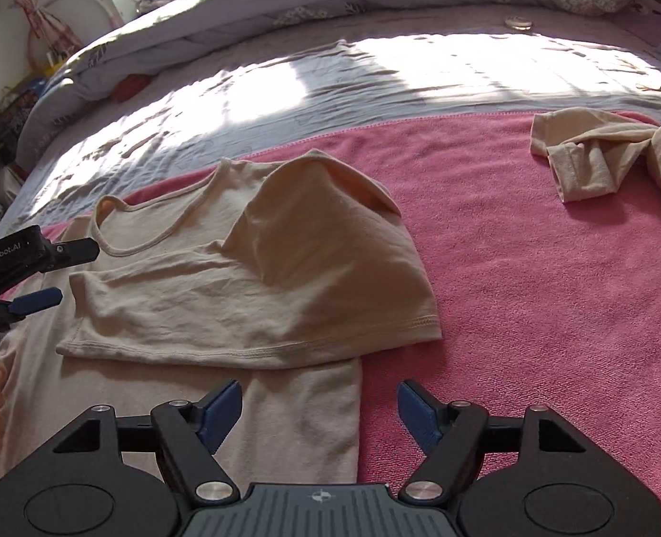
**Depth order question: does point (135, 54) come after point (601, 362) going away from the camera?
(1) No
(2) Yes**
(2)

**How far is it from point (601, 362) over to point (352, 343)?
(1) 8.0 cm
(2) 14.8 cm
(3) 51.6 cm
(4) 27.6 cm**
(2)

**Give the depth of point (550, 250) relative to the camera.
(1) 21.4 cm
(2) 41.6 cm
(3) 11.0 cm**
(1)

